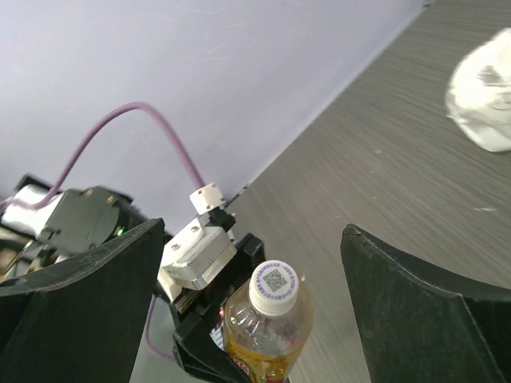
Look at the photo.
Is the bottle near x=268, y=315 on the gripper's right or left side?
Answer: right
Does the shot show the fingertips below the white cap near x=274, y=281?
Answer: nope
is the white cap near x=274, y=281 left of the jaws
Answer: nope
